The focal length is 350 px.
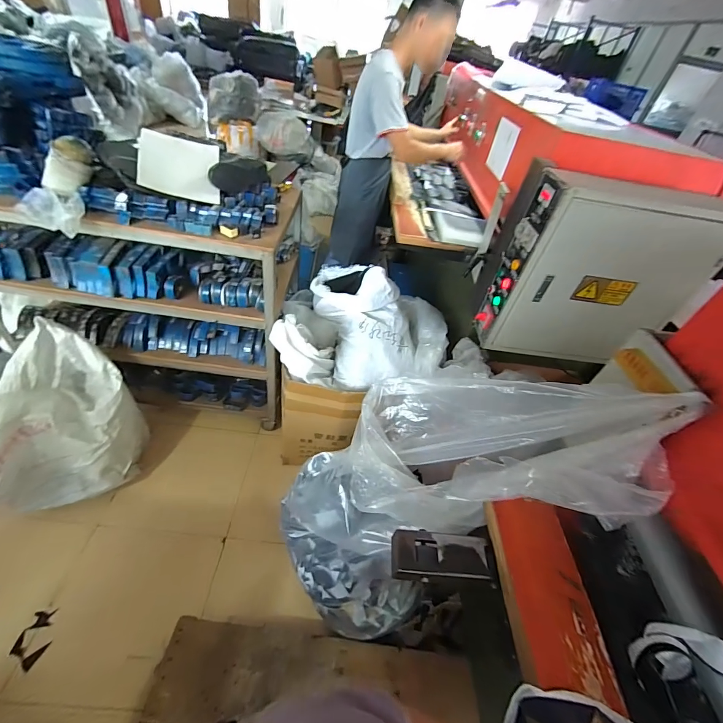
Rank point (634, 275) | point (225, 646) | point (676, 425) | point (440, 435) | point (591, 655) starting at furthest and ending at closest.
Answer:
point (225, 646) → point (634, 275) → point (440, 435) → point (676, 425) → point (591, 655)

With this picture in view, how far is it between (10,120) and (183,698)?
176.6cm

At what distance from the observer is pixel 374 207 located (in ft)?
5.486

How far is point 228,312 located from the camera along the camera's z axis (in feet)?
4.367

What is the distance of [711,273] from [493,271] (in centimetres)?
51.5

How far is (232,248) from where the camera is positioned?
44.24 inches

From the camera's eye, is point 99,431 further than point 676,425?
Yes

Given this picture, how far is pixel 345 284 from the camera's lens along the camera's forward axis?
1.470 metres

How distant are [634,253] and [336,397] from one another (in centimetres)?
97.6

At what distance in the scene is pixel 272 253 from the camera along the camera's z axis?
1.103 meters

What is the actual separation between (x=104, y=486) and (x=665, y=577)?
1.661 meters

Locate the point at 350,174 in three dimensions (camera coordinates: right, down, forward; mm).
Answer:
(-51, -882, 1638)

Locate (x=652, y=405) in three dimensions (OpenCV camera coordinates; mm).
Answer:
(452, 69, 541)

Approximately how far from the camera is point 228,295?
1.272 m

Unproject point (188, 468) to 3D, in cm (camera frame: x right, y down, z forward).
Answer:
(-79.2, 48.9, 158.7)

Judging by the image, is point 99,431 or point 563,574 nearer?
point 563,574

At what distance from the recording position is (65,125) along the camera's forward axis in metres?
1.111

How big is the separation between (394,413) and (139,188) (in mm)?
1049

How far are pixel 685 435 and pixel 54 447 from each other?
178.5cm

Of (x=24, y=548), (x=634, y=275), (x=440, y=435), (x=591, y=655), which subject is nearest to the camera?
(x=591, y=655)

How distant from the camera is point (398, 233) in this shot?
4.382 feet

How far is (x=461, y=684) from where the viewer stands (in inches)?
39.44

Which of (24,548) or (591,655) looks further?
(24,548)
